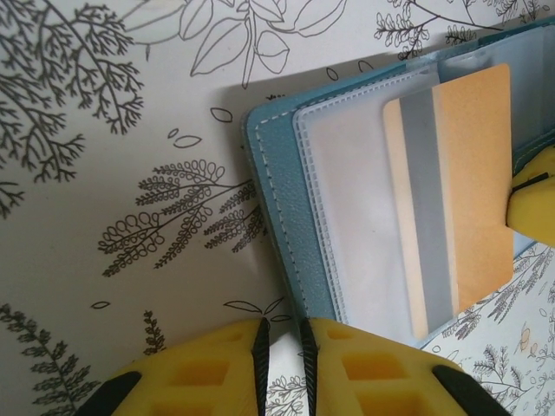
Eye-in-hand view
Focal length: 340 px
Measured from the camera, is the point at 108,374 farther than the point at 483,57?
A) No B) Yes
A
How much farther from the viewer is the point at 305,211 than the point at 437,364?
2.2 cm
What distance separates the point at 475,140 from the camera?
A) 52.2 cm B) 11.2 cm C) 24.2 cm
B
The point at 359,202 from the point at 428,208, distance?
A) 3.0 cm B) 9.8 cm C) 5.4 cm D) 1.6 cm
A
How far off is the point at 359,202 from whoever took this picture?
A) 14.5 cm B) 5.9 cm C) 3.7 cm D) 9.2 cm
D
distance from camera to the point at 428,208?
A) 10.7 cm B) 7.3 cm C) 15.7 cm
A
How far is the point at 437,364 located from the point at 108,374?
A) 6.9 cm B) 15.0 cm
A
